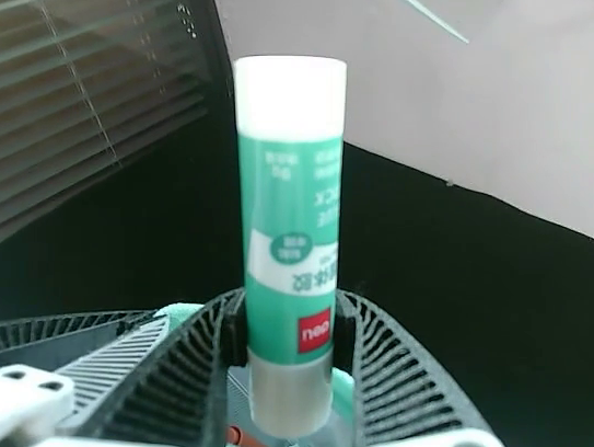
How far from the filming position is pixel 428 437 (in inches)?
3.12

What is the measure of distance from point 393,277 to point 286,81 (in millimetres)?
433

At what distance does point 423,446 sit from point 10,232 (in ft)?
2.039

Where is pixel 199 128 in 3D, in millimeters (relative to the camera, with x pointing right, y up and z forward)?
(-138, 134, 709)

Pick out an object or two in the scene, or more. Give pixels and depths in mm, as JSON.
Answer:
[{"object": "glue stick", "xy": [290, 237], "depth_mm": 108}]

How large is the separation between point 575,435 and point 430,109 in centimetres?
31.6

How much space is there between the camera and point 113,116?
62.1 cm

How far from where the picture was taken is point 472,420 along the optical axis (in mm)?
84

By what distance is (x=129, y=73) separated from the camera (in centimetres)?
61.3

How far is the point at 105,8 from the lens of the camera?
21.99 inches

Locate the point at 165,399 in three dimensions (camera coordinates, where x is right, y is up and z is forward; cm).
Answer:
(-2.4, -3.2, 9.3)

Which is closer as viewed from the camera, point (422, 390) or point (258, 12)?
point (422, 390)

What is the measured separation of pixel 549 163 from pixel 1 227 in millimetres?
586

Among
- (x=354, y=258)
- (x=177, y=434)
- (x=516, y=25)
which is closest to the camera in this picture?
(x=177, y=434)

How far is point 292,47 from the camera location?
586 mm

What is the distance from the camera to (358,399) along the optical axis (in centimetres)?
9.3

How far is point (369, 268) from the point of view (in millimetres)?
524
